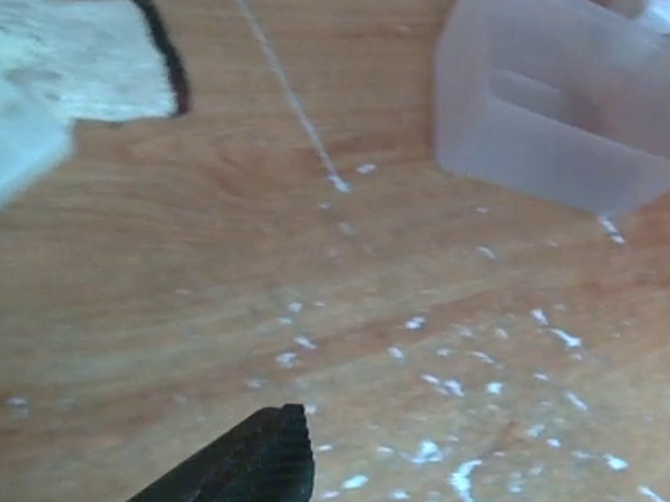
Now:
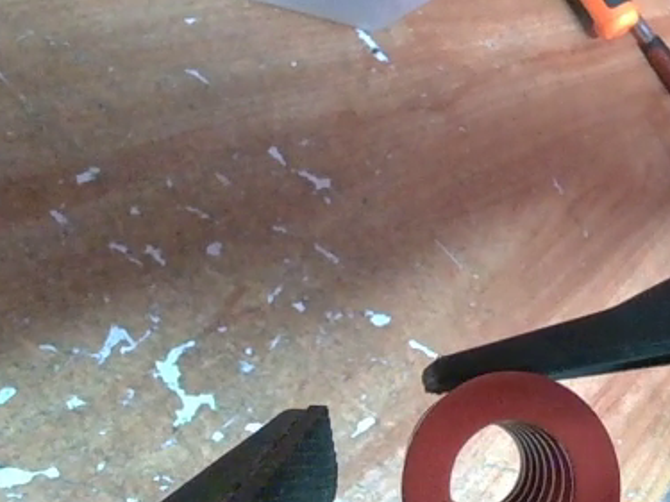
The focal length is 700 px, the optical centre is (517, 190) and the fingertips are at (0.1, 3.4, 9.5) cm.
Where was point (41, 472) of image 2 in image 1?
out of view
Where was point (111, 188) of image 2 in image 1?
[429, 334]
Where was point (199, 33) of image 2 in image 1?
[488, 219]
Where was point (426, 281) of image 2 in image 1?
[655, 434]
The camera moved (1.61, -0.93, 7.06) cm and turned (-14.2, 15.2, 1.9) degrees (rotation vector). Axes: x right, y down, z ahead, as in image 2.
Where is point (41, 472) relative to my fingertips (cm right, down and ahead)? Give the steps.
In image 1: out of view, so can't triangulate
Depth by eye: about 20.2 cm
Right of the camera: about -14.0 cm
Down from the camera: about 8.3 cm
From the fingertips = (right, down, depth) - fingertips = (-14.0, 8.3, 20.2) - (0.1, 3.4, 9.5) = (-14.1, 4.9, 10.7) cm
If I closed now, would that point be between the fingertips? no
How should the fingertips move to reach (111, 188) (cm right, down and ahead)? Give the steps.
In image 1: (429, 334)
Lens distortion: small
Corrected for the turn = (429, 334) rotated by (14.2, -15.2, -1.9) degrees = (234, 168)
Disparity in x = 234 - 111 = 123 px
Pixels from centre = 234 - 517 = -283 px
Depth = (focal length * move right - pixels from centre * move ahead) / disparity = (700 * 1.61 - (-283) * 7.06) / 123 = (1127 - (-1997.98)) / 123 = 3124.98 / 123 = 25.4 cm
Right of the camera: about -14.9 cm
Down from the camera: about -0.1 cm
From the fingertips = (right, down, depth) - fingertips = (-14.9, -0.1, 25.4) - (0.1, 3.4, 9.5) = (-15.0, -3.5, 15.9) cm
If I closed now, would that point be between the fingertips? no
